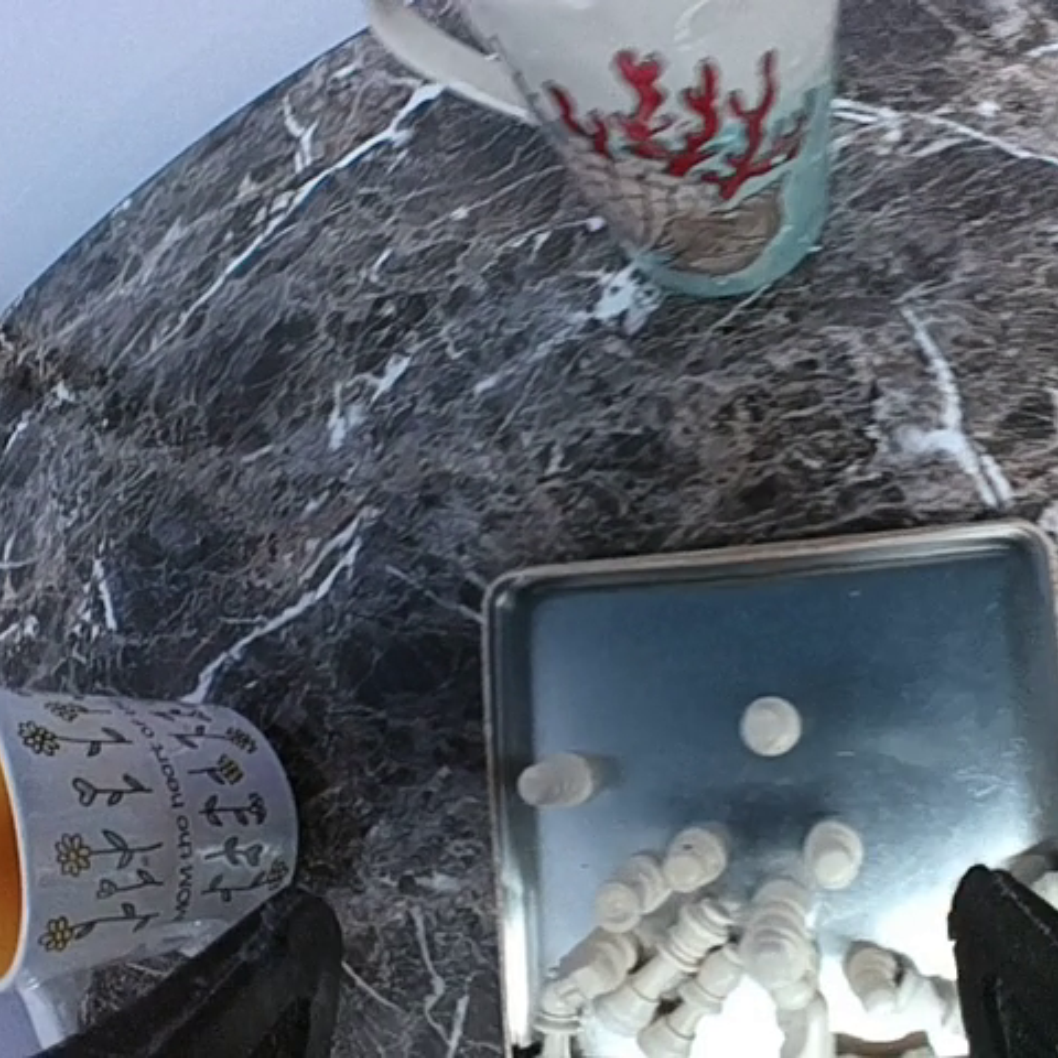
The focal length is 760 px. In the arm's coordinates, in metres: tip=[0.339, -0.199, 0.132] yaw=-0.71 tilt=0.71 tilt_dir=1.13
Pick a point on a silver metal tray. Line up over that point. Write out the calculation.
Silver metal tray: at (915, 644)
Spot straight below the gripper: (738, 821)
Offset right in the picture ≈ 0.053 m
Offset up in the picture ≈ 0.048 m
Picture right, in the arm's axes = (cos(yaw), sin(yaw)) = (cos(-0.71), sin(-0.71)) = (0.758, -0.652)
Picture up, in the arm's axes = (-sin(yaw), cos(yaw)) = (0.652, 0.758)
Move = offset right × picture right + offset up × picture up = 0.053 × (0.758, -0.652) + 0.048 × (0.652, 0.758) = (0.071, 0.002) m
New position = tip + move = (0.339, -0.199) + (0.071, 0.002) = (0.410, -0.197) m
Distance to move = √(0.071² + 0.002²) = 0.071 m
Already lined up (within 0.02 m)? 0.071 ≥ 0.02, so no
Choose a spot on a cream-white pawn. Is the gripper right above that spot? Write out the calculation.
Cream-white pawn: at (719, 970)
Spot straight below the gripper: (738, 821)
Offset right in the picture ≈ -0.005 m
Offset up in the picture ≈ -0.044 m
Picture right, in the arm's axes = (cos(yaw), sin(yaw)) = (cos(-0.71), sin(-0.71)) = (0.758, -0.652)
Picture up, in the arm's axes = (-sin(yaw), cos(yaw)) = (0.652, 0.758)
Move = offset right × picture right + offset up × picture up = -0.005 × (0.758, -0.652) + (-0.044) × (0.652, 0.758) = (-0.032, -0.030) m
New position = tip + move = (0.339, -0.199) + (-0.032, -0.030) = (0.307, -0.229) m
Distance to move = √((-0.032)² + (-0.030)²) = 0.044 m
Lined up (within 0.02 m)? 0.044 ≥ 0.02, so no
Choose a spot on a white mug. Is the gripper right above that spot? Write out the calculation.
White mug: at (679, 109)
Spot straight below the gripper: (738, 821)
Offset right in the picture ≈ 0.007 m (as if seen from straight overhead; perspective puts the point's pixel left of the landing spot)
Offset up in the picture ≈ 0.155 m
Picture right, in the arm's axes = (cos(yaw), sin(yaw)) = (cos(-0.71), sin(-0.71)) = (0.758, -0.652)
Picture up, in the arm's axes = (-sin(yaw), cos(yaw)) = (0.652, 0.758)
Move = offset right × picture right + offset up × picture up = 0.007 × (0.758, -0.652) + 0.155 × (0.652, 0.758) = (0.106, 0.113) m
New position = tip + move = (0.339, -0.199) + (0.106, 0.113) = (0.445, -0.086) m
Distance to move = √(0.106² + 0.113²) = 0.155 m
Lined up (within 0.02 m)? 0.155 ≥ 0.02, so no
